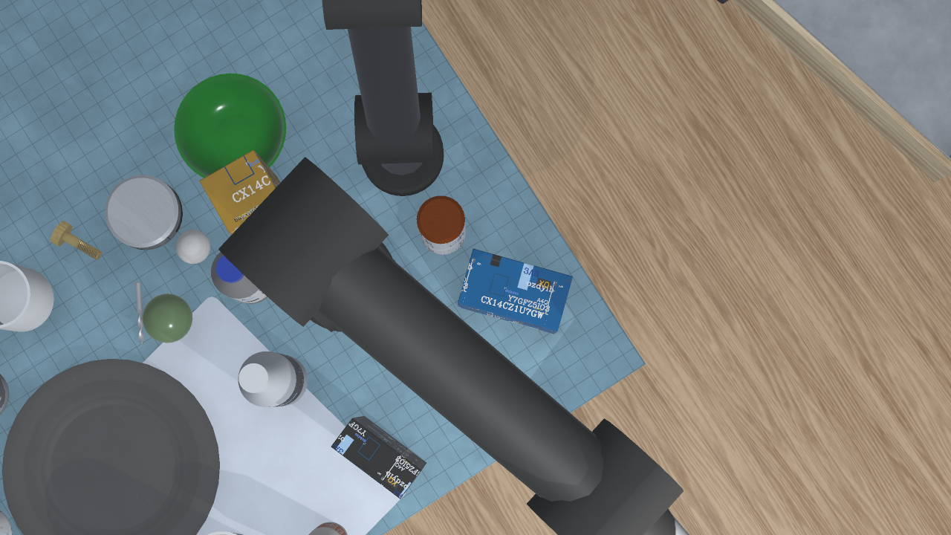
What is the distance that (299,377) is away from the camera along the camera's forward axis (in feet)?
5.512

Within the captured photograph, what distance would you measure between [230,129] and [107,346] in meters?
0.292

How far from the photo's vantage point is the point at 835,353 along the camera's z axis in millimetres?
2431

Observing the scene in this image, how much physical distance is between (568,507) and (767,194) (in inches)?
50.42

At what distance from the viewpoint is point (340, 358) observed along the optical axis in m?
1.765

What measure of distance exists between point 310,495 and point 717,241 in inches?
37.72

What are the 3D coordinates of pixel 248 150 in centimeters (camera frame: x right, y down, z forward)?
(-26.8, -13.8, 178.1)

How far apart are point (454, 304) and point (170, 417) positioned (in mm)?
354

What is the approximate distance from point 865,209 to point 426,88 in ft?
3.154

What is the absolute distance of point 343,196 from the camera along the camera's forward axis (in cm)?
117.8

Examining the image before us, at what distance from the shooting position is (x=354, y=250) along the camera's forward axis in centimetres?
119.5

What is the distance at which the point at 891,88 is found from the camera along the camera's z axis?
92.58 inches

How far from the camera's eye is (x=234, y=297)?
1.661 meters

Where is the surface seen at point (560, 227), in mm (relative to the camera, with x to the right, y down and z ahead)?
(138, -66, 2447)

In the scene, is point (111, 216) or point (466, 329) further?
point (111, 216)

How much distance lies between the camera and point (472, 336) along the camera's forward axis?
1248mm

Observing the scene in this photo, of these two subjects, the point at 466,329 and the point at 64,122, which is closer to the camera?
the point at 466,329

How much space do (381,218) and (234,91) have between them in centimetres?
22.8

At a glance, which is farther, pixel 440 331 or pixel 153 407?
pixel 153 407

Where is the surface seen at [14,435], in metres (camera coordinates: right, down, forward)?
(-0.531, 0.194, 1.740)

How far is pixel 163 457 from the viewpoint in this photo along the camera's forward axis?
5.738 ft
